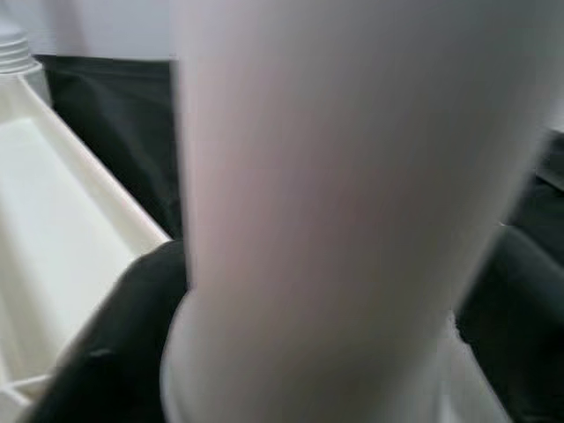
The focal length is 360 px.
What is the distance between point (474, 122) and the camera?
0.144ft

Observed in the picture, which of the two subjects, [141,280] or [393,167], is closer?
[393,167]

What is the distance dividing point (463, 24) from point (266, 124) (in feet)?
0.09

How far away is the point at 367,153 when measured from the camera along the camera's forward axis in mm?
41

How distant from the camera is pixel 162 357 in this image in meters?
0.06

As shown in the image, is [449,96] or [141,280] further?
[141,280]

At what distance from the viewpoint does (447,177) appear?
0.146 ft

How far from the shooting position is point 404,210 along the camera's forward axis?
44mm

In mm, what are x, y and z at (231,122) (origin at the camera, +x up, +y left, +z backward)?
(15, 9, -64)

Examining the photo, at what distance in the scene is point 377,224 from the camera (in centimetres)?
4.4

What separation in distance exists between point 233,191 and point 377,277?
28 mm

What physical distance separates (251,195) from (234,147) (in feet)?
0.04

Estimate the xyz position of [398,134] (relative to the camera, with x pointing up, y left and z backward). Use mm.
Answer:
(8, -13, -40)

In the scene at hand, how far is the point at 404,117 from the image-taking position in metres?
0.04

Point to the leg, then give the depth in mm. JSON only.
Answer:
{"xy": [327, 220], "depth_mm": 45}

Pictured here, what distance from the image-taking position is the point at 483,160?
0.08 meters

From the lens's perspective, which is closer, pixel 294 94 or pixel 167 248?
pixel 294 94
